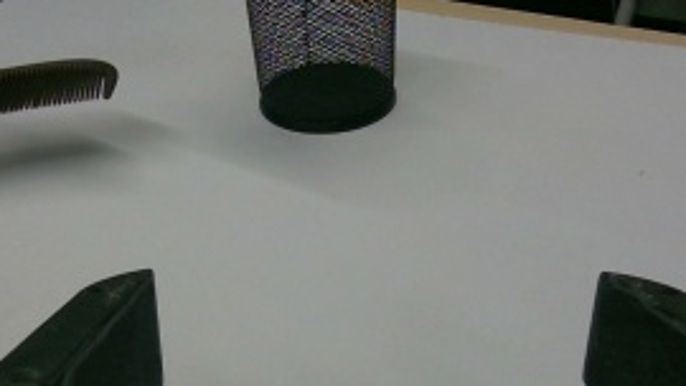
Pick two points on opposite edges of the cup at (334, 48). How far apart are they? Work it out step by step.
Physical size ≈ 7.6 cm
Edge pixels: (255, 48), (395, 48)
Size in pixels = 395 − 255 = 140 px
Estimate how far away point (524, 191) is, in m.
0.26
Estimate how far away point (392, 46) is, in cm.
30.4
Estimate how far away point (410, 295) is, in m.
0.21
